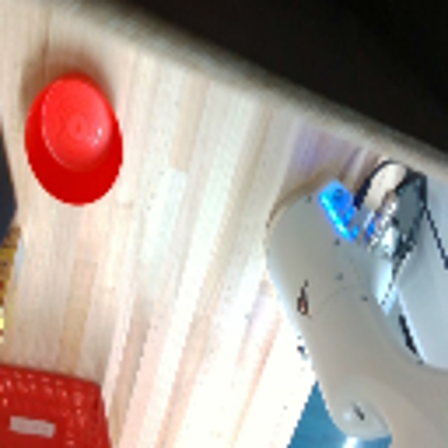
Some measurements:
Measured across, the red bowl at x=75, y=138 comes to 4.6 inches.
The camera is separated from the red bowl at x=75, y=138 by 23.1 inches.
